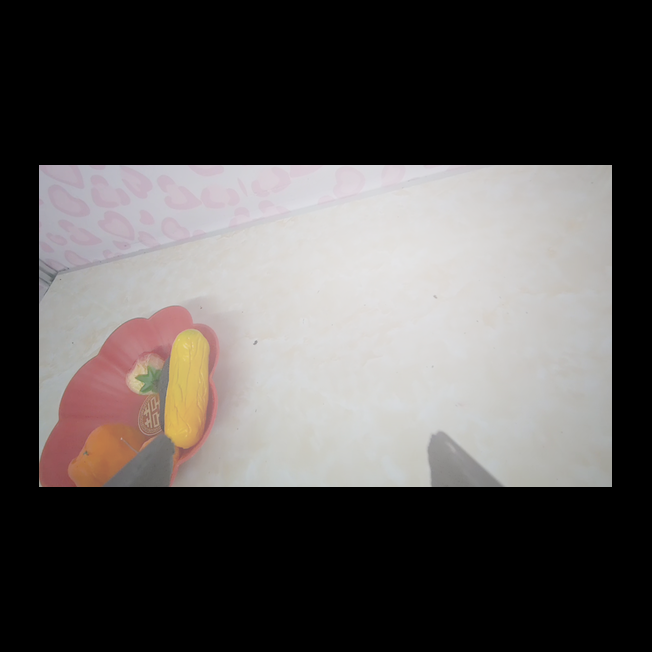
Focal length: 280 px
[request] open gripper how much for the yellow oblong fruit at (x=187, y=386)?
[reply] 4.6 centimetres
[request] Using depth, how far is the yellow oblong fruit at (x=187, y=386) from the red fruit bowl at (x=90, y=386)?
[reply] 20.3 centimetres
